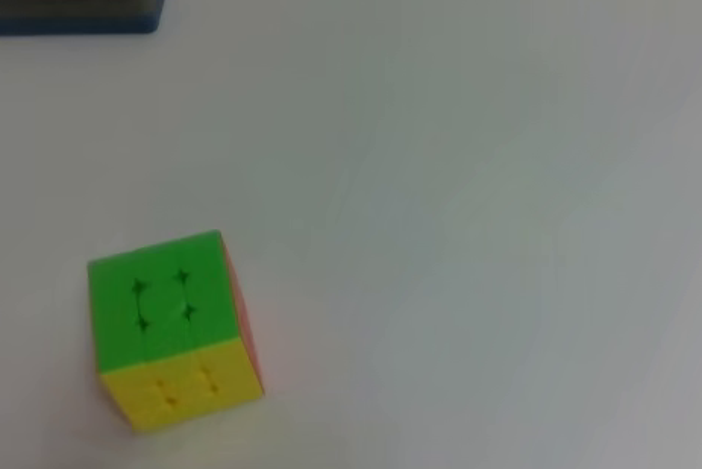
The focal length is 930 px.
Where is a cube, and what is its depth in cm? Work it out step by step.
Position in the image: (172, 333)
Opposite edges: (148, 246), (191, 417)
Size in pixels = √((191 − 148)² + (417 − 246)²) = 176 px
Real size ≈ 7.2 cm
Distance = focal length × real size ÷ size in pixels = 930 × 7.2 ÷ 176 = 38.0 cm
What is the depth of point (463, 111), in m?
0.49
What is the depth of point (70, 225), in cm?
45.4
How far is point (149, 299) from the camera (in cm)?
36.0
